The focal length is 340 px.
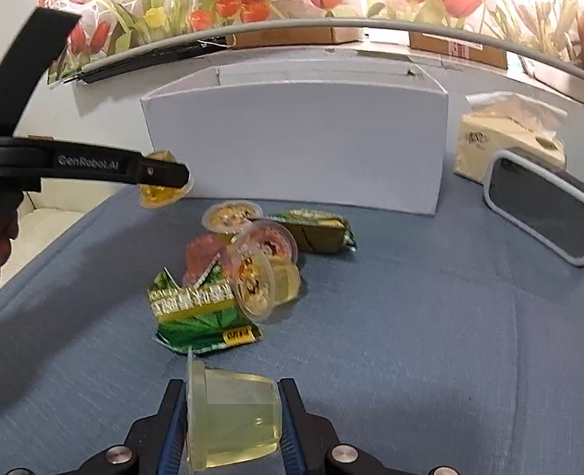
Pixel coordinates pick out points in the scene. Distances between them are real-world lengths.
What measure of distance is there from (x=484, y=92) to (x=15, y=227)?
1.975ft

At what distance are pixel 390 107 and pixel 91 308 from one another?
289 millimetres

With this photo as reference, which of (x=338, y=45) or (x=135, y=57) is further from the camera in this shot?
(x=135, y=57)

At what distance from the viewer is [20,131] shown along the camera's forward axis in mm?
998

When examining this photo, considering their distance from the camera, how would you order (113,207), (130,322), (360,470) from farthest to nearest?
(113,207) → (130,322) → (360,470)

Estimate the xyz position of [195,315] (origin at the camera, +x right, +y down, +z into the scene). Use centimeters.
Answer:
(-5.4, 4.3, 18.4)

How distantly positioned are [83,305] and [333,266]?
198 mm

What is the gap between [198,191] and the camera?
0.351m

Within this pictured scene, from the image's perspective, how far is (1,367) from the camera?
0.576 ft

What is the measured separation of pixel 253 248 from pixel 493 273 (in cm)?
19.2

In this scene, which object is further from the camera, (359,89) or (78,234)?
(78,234)

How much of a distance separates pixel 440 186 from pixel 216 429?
1.161 feet

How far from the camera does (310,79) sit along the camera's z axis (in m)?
0.442

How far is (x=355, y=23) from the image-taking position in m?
0.467

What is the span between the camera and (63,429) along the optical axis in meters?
0.142

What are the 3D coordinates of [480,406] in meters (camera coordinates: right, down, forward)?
(0.112, 0.086, 0.155)

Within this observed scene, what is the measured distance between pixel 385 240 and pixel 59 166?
239 mm

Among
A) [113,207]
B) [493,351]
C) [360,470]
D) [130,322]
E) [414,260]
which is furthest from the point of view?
[113,207]

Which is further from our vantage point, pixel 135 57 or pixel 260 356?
pixel 135 57

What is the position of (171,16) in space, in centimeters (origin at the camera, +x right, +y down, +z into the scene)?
(-20.1, -44.1, 53.5)

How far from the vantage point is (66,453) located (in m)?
0.130

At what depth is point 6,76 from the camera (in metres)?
0.108

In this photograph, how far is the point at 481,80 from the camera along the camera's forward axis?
0.442 meters
